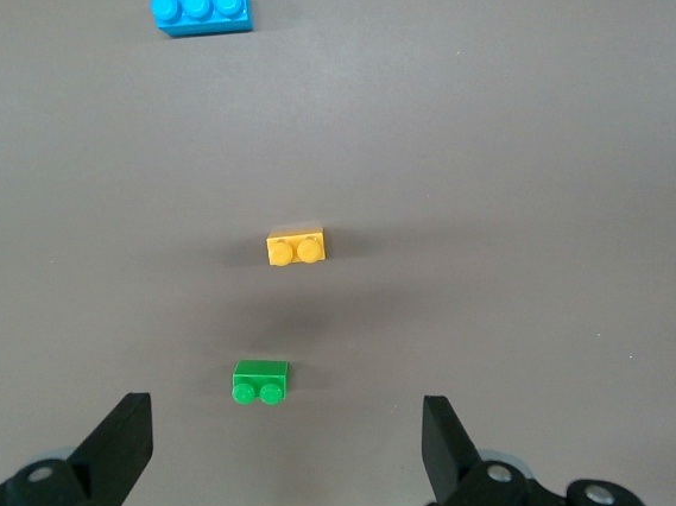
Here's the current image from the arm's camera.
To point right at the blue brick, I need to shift 4.3 inches to the left and 9.9 inches up.
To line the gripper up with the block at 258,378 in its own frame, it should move 2.4 inches to the left and 5.7 inches down.
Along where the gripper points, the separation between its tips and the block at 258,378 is 14.6 inches.
